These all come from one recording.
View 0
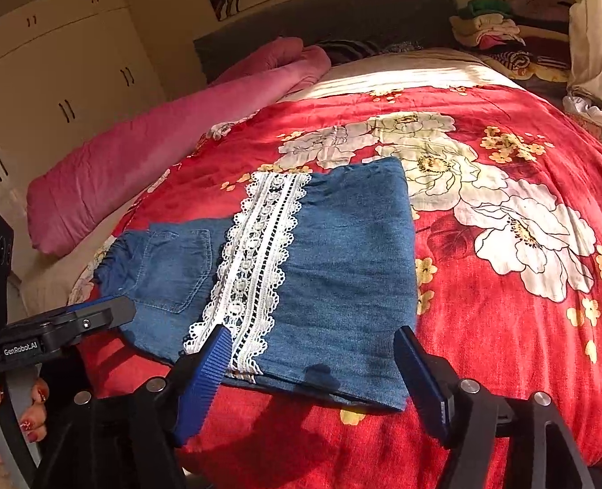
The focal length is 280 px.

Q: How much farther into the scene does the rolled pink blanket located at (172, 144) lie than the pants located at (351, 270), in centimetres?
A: 48.3
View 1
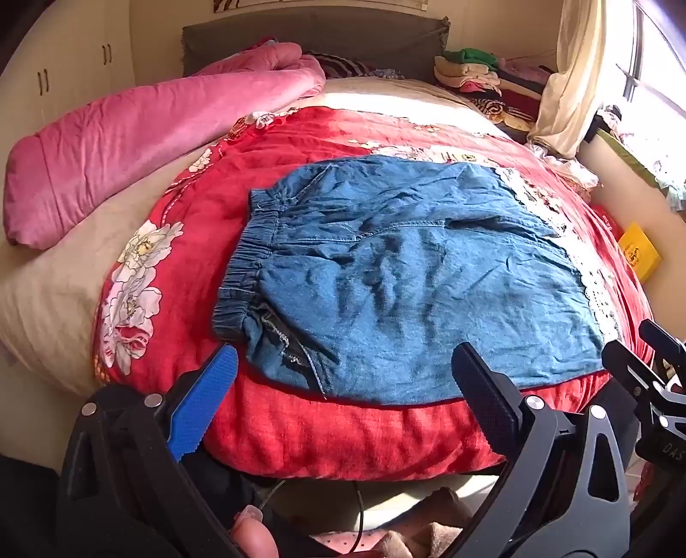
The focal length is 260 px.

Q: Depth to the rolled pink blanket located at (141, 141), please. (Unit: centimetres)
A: 38.0
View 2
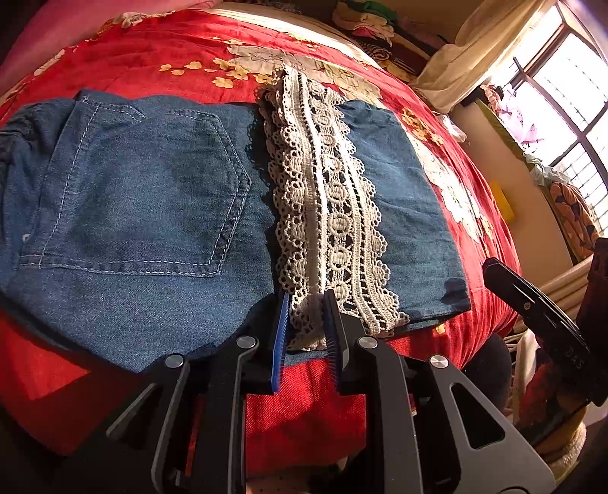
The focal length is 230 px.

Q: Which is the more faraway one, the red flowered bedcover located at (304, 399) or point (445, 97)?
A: point (445, 97)
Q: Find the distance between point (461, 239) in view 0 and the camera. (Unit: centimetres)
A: 19.8
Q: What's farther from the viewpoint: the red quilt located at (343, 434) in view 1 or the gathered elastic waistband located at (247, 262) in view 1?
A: gathered elastic waistband
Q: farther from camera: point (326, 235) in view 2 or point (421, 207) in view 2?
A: point (421, 207) in view 2
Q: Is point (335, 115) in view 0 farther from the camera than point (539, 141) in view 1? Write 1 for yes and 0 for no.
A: 0
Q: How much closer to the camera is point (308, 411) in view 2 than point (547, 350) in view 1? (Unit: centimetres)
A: 10.2
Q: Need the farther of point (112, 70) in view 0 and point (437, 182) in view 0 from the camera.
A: point (112, 70) in view 0
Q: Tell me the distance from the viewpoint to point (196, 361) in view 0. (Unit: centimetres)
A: 8.8
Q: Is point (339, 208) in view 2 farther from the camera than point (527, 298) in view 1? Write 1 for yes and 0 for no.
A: 0
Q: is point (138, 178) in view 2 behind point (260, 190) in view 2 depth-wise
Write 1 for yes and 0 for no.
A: 0
